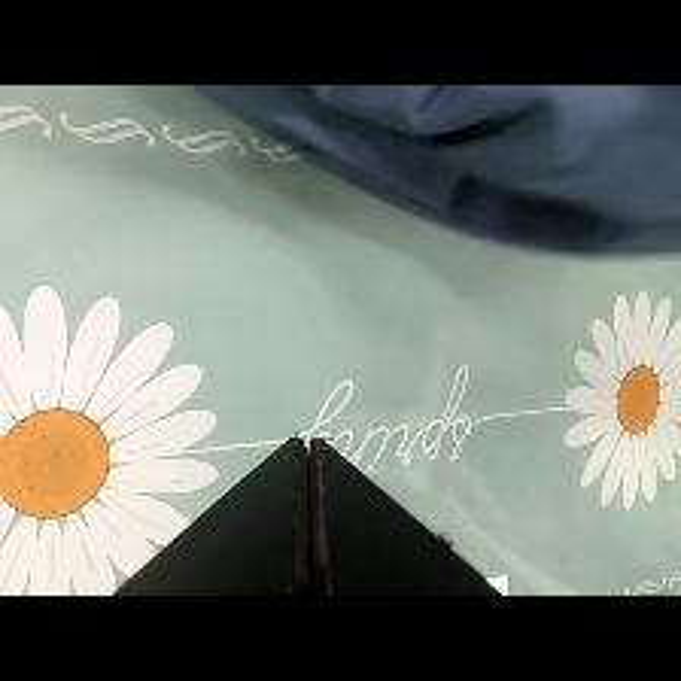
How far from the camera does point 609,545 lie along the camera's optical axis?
1.345 ft

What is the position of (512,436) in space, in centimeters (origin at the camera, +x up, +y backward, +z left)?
(-4.2, -36.4, -9.7)

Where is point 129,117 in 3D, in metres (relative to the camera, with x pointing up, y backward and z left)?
(0.082, -0.255, 0.066)

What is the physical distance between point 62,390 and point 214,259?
73 mm

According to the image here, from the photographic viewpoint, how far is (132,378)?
264mm

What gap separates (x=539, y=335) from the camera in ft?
1.205

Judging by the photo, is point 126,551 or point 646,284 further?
point 646,284

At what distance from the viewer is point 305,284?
0.973 ft

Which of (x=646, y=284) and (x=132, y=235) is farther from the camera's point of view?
(x=646, y=284)

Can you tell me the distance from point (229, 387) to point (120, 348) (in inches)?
1.80

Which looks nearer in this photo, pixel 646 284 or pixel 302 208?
pixel 302 208

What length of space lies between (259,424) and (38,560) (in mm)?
94

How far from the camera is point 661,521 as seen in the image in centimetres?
43.3

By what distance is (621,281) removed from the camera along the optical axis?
39.6cm

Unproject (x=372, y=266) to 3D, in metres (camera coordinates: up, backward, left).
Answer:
(0.037, -0.312, -0.023)

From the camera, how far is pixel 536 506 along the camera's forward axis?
1.238 ft

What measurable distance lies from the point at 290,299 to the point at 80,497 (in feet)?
0.357

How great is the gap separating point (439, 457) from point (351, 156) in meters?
0.143

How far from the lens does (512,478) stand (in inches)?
14.43

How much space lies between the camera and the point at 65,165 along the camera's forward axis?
0.246 m

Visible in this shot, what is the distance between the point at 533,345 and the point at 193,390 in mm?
180
